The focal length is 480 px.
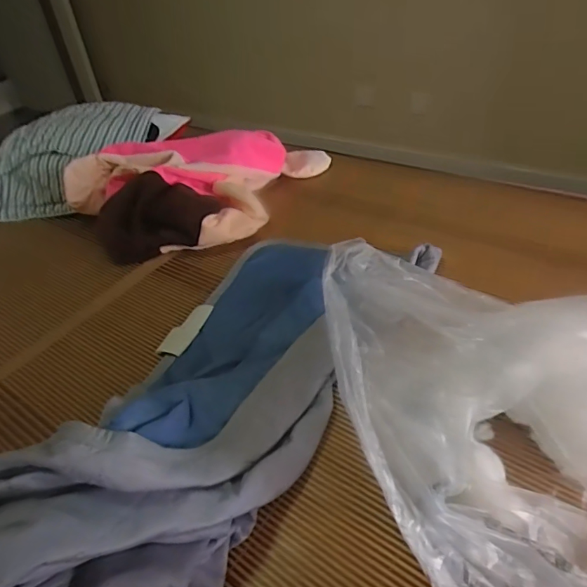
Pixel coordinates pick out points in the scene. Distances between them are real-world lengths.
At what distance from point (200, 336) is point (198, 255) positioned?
26.3 cm

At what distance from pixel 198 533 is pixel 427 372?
0.23 m

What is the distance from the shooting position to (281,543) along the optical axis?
1.496ft

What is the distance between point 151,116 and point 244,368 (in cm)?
80.9

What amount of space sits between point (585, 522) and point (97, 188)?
90.5 centimetres

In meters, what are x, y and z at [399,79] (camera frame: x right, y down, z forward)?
(0.515, -1.036, 2.331)

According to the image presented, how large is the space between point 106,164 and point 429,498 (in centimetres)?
82.8

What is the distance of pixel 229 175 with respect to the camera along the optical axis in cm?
94.1

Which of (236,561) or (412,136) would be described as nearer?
(236,561)

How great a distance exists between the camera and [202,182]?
2.963 feet

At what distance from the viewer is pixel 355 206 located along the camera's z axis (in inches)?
37.13

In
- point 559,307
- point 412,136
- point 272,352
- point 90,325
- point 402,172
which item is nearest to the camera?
point 559,307

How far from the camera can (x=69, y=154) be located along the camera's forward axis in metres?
1.00

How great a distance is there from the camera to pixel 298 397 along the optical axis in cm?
55.0

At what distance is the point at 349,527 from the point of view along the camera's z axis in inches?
18.33

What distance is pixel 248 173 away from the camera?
3.141 ft

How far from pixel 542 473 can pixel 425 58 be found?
7.148 feet

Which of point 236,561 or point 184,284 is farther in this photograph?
point 184,284

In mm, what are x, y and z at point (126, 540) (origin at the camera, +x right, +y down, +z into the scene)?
(-121, 178, 347)

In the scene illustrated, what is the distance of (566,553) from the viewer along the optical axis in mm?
393

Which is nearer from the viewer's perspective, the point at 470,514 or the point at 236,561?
the point at 470,514

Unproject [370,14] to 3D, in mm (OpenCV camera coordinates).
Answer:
(356, -1292, 2226)

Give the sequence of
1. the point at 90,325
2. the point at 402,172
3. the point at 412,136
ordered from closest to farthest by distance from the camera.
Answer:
1. the point at 90,325
2. the point at 402,172
3. the point at 412,136
